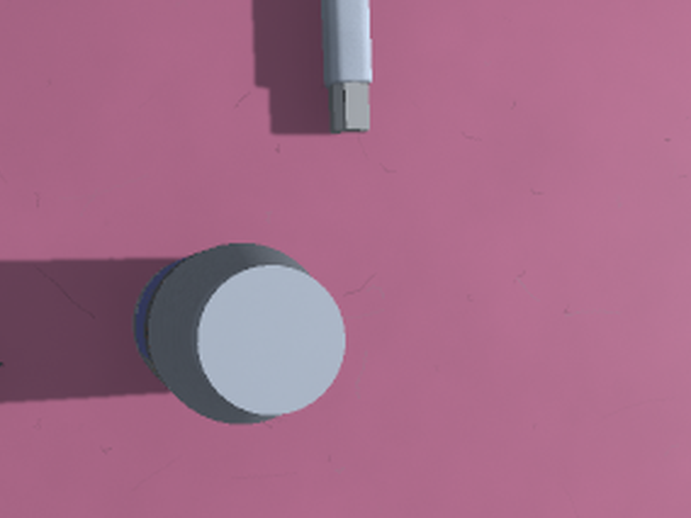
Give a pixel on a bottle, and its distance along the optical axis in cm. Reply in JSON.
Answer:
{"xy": [239, 334], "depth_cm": 21.8}

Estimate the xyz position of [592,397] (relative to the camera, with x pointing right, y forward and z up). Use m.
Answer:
(0.082, 0.381, -0.047)

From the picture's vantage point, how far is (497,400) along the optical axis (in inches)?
14.67

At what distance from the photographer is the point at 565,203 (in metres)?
0.38

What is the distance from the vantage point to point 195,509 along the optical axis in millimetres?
348

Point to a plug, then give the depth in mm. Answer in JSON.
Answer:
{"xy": [346, 49], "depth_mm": 350}

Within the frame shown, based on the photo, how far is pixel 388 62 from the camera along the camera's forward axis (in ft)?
1.21

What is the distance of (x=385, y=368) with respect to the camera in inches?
14.33

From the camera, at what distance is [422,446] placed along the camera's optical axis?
1.201 feet

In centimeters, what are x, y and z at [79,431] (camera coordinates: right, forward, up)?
(-8.4, 34.0, -5.5)

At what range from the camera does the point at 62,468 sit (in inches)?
13.31

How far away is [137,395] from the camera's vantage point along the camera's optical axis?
34.4cm
